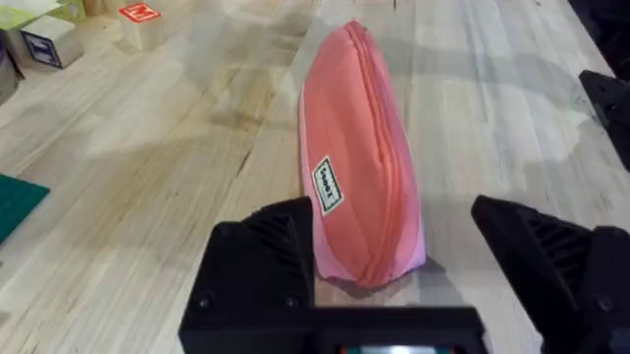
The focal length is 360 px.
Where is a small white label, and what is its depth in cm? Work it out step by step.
Pixel: (327, 187)
Endpoints: (321, 162), (333, 209)
Apparent size = √((333 − 321)² + (209 − 162)²) = 49 px
True size ≈ 3.2 cm
Depth = focal length × true size ÷ apparent size = 360 × 3.2 ÷ 49 = 23.5 cm
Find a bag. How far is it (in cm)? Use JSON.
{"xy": [357, 167], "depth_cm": 22.1}
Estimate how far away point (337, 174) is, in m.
0.23
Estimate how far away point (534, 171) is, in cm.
35.7
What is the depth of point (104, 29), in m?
0.37
